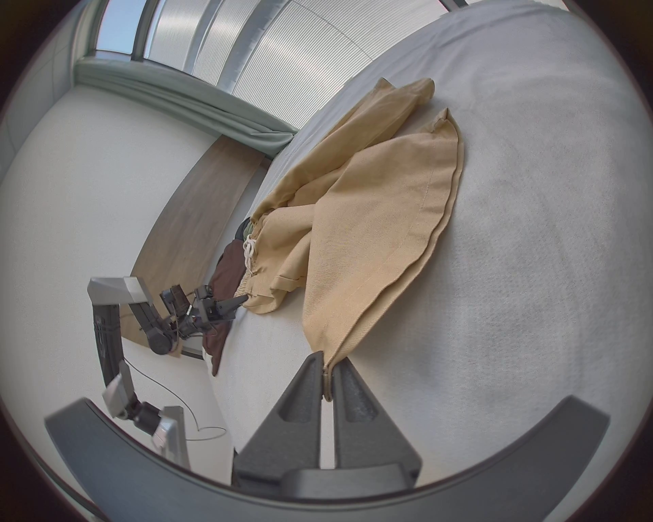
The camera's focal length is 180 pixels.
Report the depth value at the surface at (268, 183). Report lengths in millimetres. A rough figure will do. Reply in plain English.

The distance from the camera to the surface at (268, 183) is 818 millimetres.

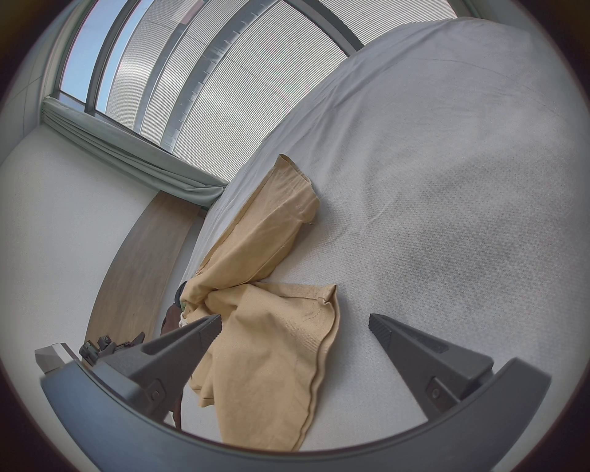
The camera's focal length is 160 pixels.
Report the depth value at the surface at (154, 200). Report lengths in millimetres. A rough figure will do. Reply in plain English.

The distance from the camera to the surface at (154, 200) is 1002 millimetres.

